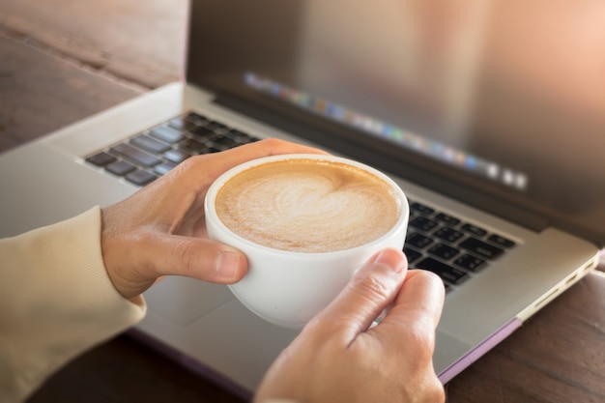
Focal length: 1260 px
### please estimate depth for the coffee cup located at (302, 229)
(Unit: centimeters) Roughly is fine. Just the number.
60

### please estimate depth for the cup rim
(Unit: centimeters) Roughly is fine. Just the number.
65

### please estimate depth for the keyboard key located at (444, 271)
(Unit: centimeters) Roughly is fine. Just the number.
72

